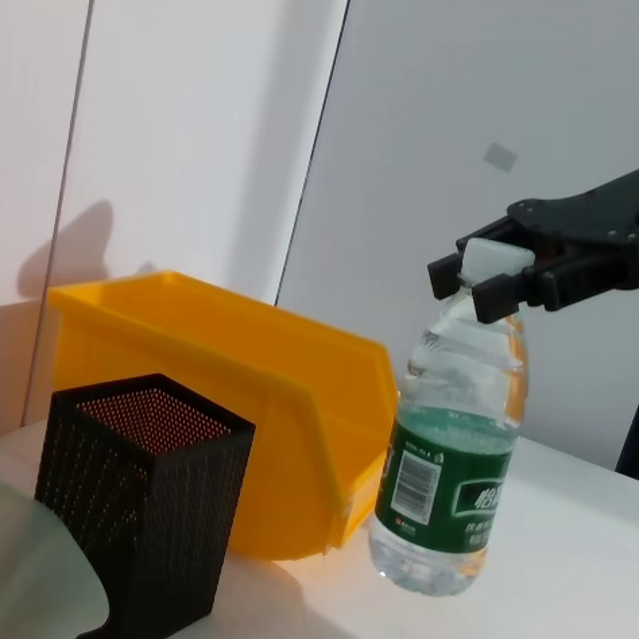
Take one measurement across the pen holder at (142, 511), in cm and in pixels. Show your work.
True size: about 9.6 cm
Edge pixels: (36, 490), (230, 526)
Apparent size = sqrt((230 - 36)^2 + (526 - 490)^2) = 197 px
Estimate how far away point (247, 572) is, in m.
0.480
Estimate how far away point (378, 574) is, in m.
0.514
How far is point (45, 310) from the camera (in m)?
0.573
